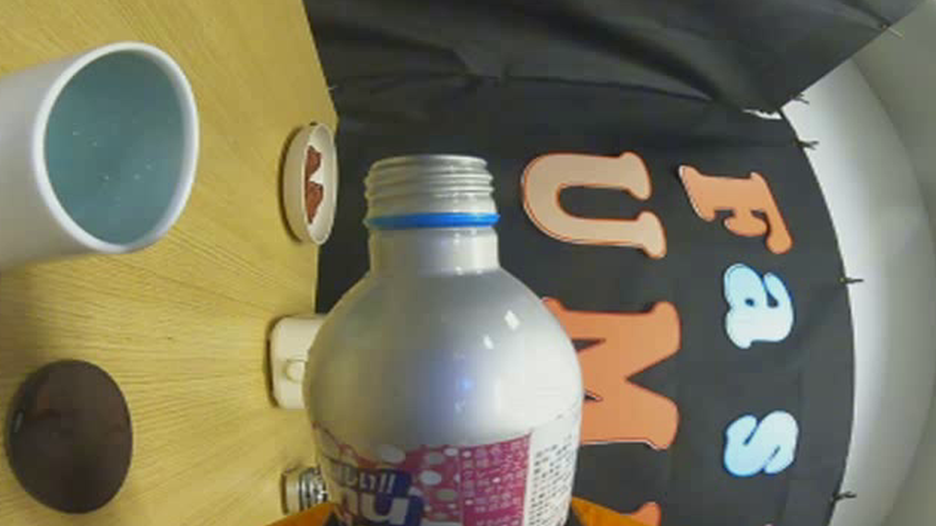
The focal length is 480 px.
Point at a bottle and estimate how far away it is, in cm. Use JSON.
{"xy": [444, 373], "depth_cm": 9.1}
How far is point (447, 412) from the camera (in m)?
0.090
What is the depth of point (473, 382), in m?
0.091
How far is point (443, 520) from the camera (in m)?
0.097
